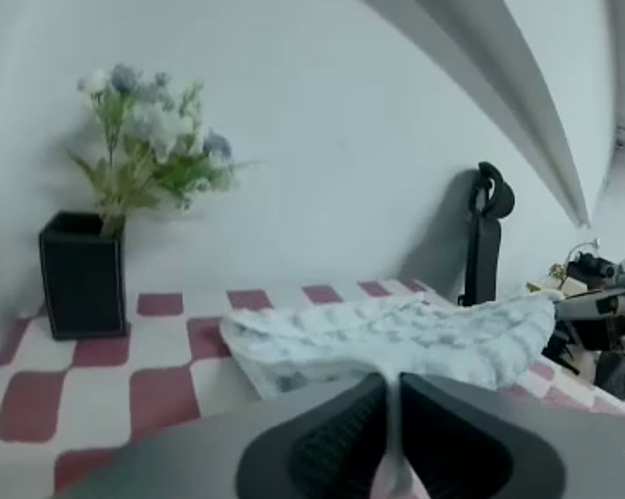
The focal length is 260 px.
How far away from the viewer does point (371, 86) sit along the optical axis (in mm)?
484

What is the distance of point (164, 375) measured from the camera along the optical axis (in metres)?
0.261

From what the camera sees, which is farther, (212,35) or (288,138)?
(288,138)

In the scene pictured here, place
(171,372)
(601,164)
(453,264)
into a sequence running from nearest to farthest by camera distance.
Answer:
(171,372)
(453,264)
(601,164)

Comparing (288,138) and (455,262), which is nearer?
(288,138)

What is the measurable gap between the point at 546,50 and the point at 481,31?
262 millimetres

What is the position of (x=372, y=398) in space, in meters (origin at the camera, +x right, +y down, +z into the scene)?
(0.021, 0.058, 0.091)

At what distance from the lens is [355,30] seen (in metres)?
0.418

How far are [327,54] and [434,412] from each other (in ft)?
1.794

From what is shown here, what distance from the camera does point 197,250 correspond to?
0.466 metres

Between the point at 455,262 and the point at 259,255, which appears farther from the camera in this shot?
the point at 455,262

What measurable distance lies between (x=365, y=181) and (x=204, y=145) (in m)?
0.367

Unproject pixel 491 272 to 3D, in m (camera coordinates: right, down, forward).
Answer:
(0.663, 0.092, 0.817)

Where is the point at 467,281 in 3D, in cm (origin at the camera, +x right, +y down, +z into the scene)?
(41.9, 9.1, 62.3)

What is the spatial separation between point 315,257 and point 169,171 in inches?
13.92

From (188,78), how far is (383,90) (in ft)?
1.249

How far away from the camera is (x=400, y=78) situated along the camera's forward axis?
503 mm

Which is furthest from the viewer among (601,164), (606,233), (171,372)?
(606,233)

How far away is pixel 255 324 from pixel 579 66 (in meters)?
1.593

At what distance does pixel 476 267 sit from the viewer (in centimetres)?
58.8

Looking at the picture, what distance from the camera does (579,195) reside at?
4.813ft

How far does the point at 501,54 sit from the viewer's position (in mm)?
521

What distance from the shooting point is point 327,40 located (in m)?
0.410
